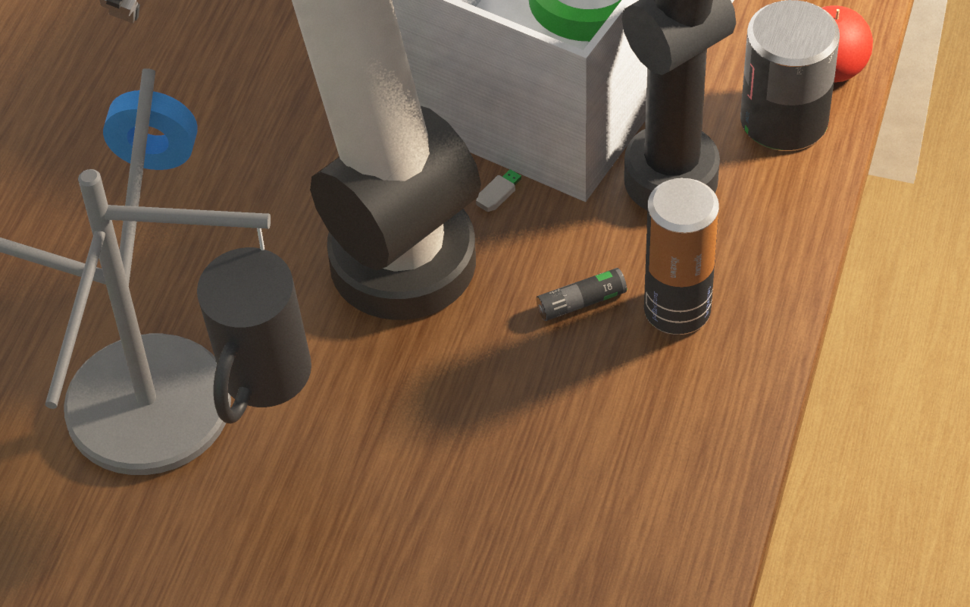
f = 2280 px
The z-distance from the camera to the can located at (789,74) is 1.82 m.
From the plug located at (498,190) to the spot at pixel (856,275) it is 0.92 m.
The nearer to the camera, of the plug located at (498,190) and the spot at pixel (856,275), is the plug located at (498,190).
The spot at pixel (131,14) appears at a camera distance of 1.88 m.
